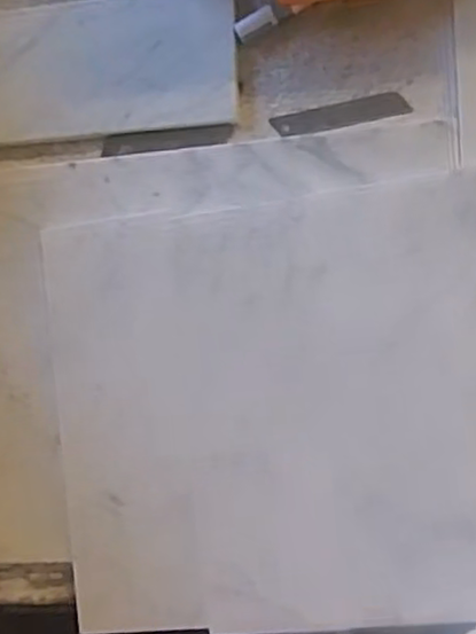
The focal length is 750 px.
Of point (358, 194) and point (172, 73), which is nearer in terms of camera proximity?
point (358, 194)

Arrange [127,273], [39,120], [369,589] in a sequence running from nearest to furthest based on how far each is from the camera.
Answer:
[369,589], [127,273], [39,120]

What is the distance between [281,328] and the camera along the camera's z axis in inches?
21.06

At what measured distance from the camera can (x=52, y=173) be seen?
1.986 feet

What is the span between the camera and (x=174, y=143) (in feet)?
1.923

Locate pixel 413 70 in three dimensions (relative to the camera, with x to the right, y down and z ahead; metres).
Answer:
(0.124, -0.170, 0.534)

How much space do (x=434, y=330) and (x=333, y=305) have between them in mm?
73

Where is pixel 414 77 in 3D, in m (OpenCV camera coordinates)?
(0.125, -0.166, 0.533)

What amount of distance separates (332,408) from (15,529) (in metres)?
0.258

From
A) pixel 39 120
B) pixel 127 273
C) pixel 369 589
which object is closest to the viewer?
pixel 369 589

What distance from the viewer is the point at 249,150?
1.841 feet

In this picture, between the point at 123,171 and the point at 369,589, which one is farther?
the point at 123,171

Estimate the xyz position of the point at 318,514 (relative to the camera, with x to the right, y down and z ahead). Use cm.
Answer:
(5.7, 14.0, 51.8)

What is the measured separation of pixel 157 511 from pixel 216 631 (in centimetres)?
9.5

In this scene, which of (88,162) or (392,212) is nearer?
(392,212)

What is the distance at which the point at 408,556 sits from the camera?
489 millimetres

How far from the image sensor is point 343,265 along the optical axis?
522 mm

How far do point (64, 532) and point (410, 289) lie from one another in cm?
31.0

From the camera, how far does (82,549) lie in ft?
1.827

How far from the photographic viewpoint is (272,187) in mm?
547

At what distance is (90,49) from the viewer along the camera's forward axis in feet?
1.942

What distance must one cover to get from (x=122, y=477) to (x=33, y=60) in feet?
1.039
